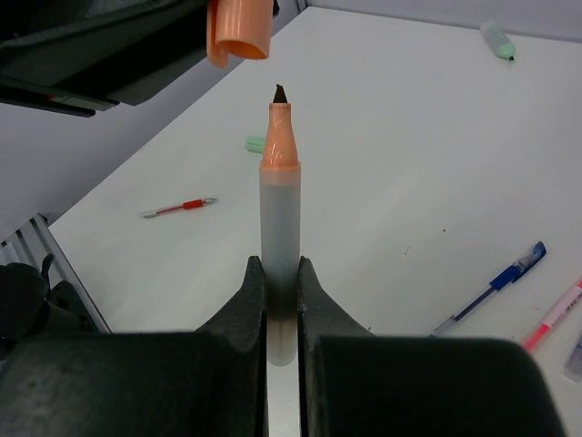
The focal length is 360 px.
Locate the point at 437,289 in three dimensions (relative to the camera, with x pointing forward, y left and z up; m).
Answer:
(0.356, -0.149, -0.071)

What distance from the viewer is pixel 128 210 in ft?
1.903

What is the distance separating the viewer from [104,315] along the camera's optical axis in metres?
0.472

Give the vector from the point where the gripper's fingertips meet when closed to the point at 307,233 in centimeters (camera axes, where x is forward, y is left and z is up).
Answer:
(29.5, -2.5, 0.3)

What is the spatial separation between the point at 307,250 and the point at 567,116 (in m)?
0.353

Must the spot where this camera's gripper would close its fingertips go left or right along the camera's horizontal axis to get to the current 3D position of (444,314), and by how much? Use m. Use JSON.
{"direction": "right", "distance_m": 0.151}

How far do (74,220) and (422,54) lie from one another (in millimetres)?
649

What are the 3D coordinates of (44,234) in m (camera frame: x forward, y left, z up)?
(0.613, 0.428, -0.026)

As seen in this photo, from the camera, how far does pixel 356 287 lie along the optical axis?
38.4cm

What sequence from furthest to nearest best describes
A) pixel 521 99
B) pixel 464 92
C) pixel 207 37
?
pixel 464 92, pixel 521 99, pixel 207 37

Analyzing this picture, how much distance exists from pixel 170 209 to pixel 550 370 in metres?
0.492

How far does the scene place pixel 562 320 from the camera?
1.003ft

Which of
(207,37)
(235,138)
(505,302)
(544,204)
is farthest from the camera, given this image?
(235,138)

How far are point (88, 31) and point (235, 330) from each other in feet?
0.302

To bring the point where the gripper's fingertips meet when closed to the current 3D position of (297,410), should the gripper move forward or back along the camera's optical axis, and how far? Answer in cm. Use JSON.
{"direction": "forward", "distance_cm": 18.4}

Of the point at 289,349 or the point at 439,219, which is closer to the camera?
the point at 289,349

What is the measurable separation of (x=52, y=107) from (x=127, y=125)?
62.4 cm

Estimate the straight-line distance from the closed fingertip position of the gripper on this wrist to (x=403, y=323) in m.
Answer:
0.244

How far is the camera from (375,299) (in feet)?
1.216

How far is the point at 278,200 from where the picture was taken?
0.117 m

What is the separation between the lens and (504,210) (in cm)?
38.1

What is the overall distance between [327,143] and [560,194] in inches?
11.38

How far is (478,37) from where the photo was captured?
0.553 m

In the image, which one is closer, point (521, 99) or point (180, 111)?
point (521, 99)

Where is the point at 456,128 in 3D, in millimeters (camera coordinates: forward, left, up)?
(465, -220, 119)

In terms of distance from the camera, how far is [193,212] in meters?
0.530

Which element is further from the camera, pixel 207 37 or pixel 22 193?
pixel 22 193
